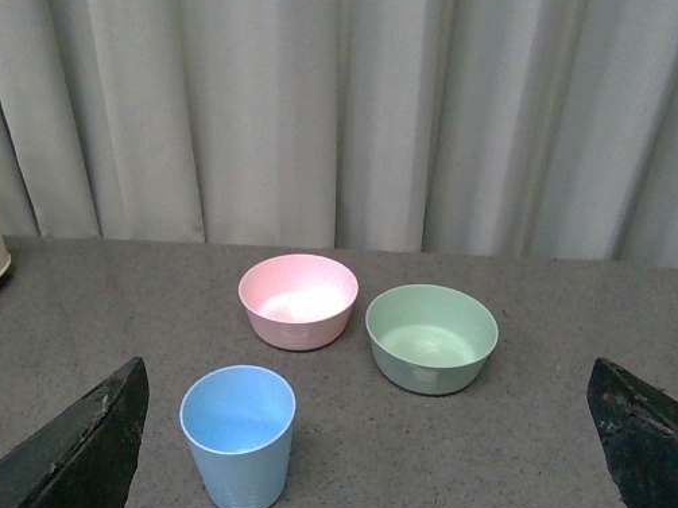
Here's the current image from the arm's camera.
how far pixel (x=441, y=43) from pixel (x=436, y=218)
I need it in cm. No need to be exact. roughly 23 cm
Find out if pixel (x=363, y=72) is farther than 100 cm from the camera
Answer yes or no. no
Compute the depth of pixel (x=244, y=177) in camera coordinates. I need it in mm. roughly 661 mm
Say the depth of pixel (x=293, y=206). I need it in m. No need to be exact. roughly 0.68 m
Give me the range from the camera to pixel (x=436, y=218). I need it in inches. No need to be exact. roughly 28 in
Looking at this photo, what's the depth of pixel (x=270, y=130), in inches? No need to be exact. roughly 25 in
